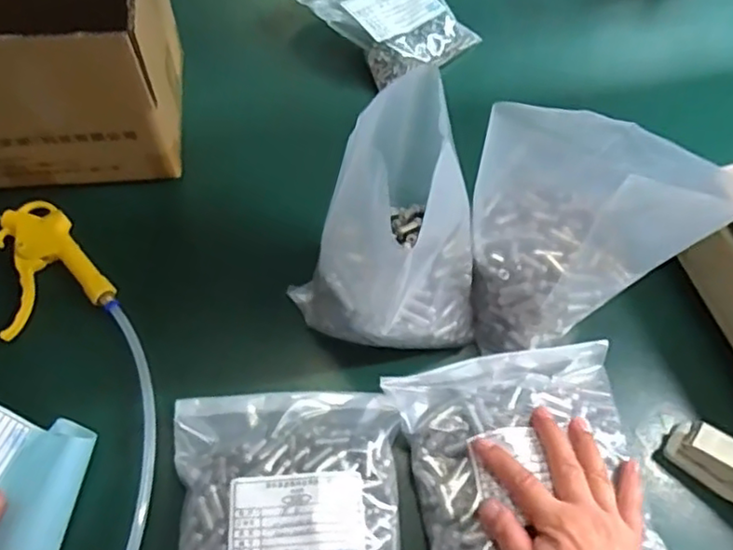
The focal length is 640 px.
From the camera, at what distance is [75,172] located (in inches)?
23.78

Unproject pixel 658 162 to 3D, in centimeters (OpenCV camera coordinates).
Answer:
(20.3, -7.9, 45.9)

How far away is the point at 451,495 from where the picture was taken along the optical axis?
0.494m

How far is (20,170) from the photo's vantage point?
58.0 cm

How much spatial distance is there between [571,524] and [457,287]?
187 millimetres

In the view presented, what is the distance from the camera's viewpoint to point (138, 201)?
25.37 inches

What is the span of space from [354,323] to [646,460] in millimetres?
271

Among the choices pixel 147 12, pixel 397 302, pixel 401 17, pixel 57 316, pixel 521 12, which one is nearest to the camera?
pixel 397 302

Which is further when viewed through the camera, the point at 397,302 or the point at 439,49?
the point at 439,49

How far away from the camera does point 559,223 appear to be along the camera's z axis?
536 mm

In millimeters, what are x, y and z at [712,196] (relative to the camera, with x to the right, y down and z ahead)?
(240, -55, 460)

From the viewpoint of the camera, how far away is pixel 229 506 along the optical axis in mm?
473

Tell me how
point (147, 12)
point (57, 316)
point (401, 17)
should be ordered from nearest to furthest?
point (147, 12) → point (57, 316) → point (401, 17)

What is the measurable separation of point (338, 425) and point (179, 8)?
1.699 feet

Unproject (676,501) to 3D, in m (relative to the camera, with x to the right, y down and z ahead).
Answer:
(0.247, 0.181, 0.533)

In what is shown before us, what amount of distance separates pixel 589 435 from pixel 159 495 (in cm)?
34.7

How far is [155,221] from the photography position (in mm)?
654

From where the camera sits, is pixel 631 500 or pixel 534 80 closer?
pixel 631 500

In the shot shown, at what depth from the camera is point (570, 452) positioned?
0.478m

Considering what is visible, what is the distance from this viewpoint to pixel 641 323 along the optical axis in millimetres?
598

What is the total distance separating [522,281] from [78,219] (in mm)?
425

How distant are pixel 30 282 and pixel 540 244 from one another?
452 mm

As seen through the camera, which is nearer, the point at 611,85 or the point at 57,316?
the point at 57,316
